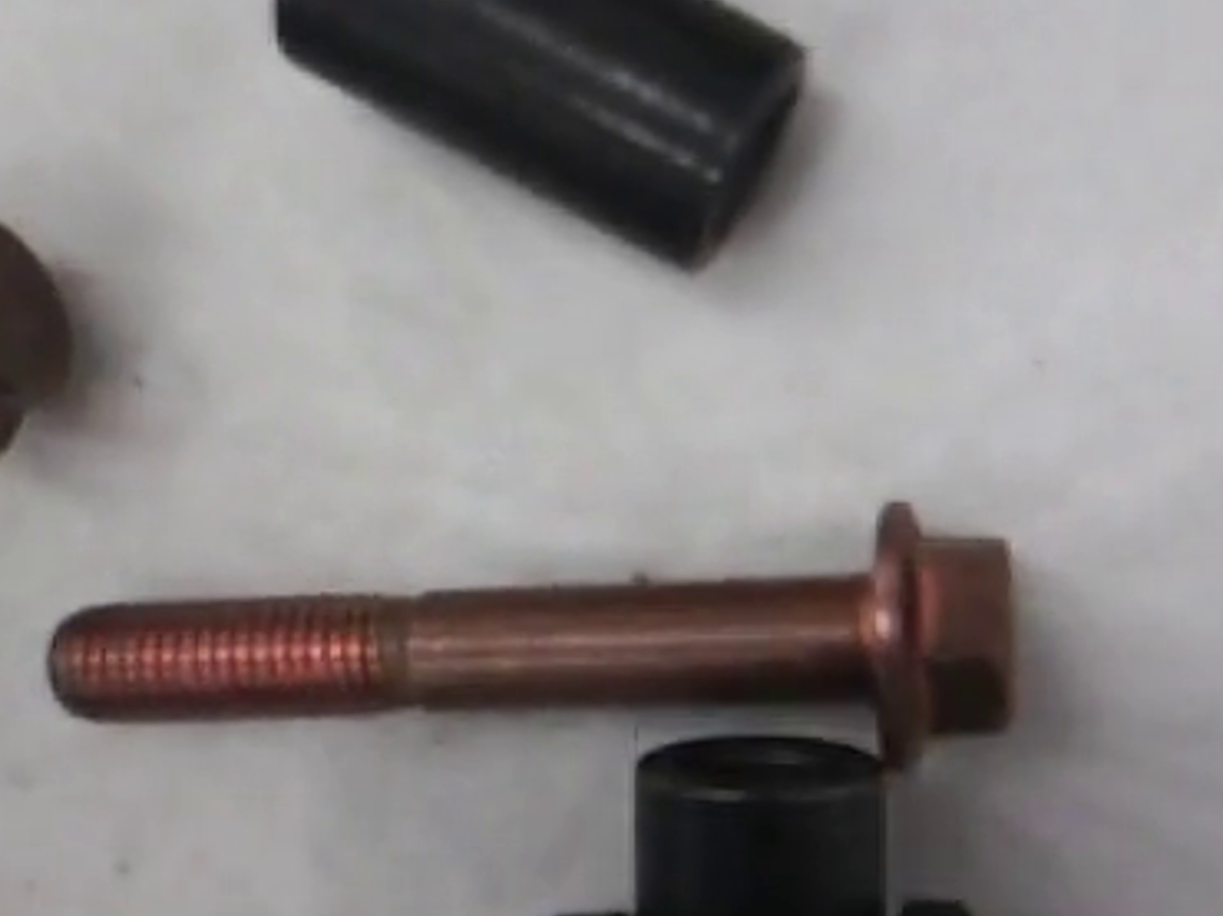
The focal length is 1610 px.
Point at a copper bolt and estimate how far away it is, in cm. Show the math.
Location: (910, 636)
Opposite edges: (57, 633), (1013, 633)
Apparent size = 1013 − 57 = 956 px
Actual size ≈ 8.2 cm
Depth = focal length × actual size / apparent size = 1610 × 8.2 / 956 = 13.8 cm
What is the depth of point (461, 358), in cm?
14.8
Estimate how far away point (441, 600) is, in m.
0.142
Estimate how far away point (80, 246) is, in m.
0.149
